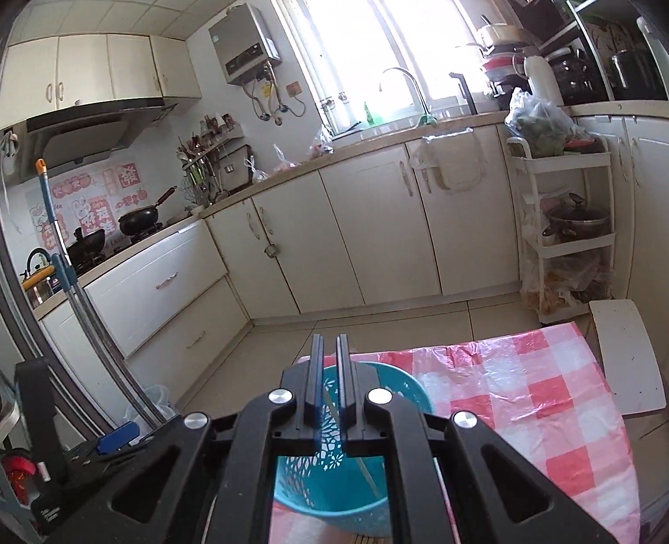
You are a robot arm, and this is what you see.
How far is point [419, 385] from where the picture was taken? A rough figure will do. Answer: 0.18 metres
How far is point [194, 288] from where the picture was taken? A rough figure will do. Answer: 1.23 metres
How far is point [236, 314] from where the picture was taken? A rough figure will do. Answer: 1.51 metres
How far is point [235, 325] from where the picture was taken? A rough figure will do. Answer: 1.49 metres
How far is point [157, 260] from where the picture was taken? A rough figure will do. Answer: 1.04 metres
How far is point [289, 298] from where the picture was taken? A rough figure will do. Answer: 1.43 metres
